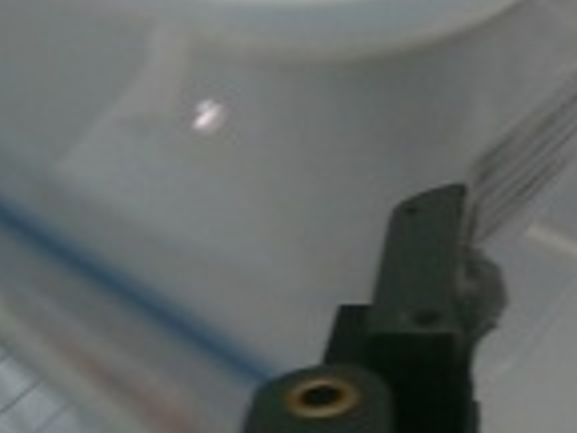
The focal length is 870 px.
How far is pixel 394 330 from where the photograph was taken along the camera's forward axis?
0.076m

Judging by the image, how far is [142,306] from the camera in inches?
6.90

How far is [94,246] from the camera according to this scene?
18.6 centimetres

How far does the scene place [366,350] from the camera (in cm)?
7.7

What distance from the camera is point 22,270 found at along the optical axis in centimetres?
19.6
